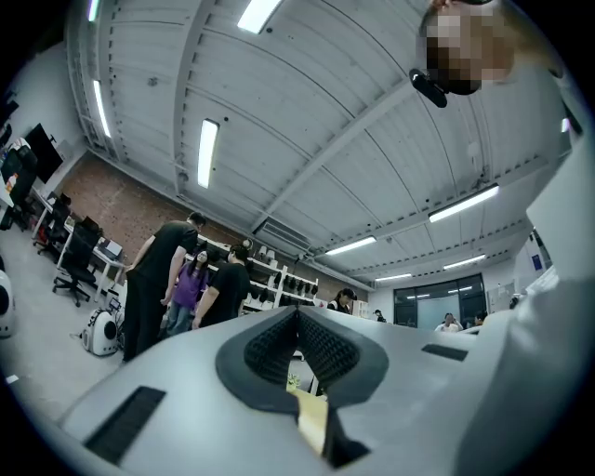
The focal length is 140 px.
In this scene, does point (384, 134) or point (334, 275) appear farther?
point (334, 275)

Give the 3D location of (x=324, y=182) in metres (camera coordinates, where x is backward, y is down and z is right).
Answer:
(-2.112, -0.881, 0.452)

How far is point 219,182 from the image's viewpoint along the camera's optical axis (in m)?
2.490

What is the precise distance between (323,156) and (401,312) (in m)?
5.731

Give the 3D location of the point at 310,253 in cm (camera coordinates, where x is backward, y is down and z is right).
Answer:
(-400.0, 43.4, 42.1)

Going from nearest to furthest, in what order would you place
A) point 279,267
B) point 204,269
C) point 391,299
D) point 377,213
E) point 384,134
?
1. point 384,134
2. point 204,269
3. point 377,213
4. point 279,267
5. point 391,299

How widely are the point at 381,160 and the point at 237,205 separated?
2.902 metres

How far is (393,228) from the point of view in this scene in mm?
2419

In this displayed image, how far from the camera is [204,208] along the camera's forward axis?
3.010 m

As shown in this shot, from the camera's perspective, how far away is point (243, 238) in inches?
135.68

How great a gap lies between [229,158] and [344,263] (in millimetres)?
4353

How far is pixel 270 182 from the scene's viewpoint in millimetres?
2319

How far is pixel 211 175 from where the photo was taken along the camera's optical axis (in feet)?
7.671

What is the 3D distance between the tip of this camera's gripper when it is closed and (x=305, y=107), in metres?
1.883

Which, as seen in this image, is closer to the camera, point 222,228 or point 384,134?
point 384,134

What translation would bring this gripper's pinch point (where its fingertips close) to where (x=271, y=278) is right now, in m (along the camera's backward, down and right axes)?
(-2.825, 0.813, -0.551)

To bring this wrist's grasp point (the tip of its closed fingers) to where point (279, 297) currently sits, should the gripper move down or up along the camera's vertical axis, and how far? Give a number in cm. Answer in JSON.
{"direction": "down", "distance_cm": 120.5}

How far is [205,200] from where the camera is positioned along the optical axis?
305.7 centimetres

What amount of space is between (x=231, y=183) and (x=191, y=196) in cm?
139.8

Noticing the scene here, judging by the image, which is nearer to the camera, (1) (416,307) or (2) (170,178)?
(2) (170,178)

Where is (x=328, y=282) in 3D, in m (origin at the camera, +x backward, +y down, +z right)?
(-4.563, 1.484, 1.091)

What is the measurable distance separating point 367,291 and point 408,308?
1.693 meters

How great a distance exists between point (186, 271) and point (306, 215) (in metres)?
2.378

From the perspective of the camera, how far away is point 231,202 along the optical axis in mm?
2973

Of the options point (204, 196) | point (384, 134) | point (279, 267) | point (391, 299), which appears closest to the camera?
point (384, 134)

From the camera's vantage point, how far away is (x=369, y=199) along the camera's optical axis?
216.9cm

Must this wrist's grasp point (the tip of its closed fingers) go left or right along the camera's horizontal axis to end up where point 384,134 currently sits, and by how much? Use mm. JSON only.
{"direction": "right", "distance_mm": 1027}
